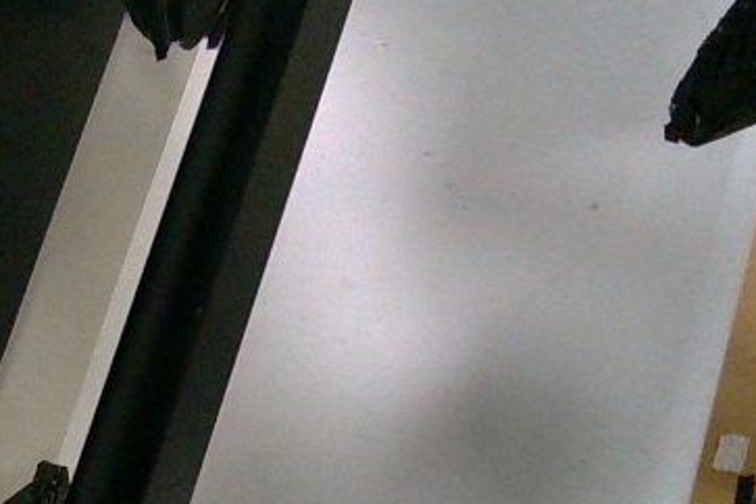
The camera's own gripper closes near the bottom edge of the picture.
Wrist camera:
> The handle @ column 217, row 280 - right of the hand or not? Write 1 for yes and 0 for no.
0
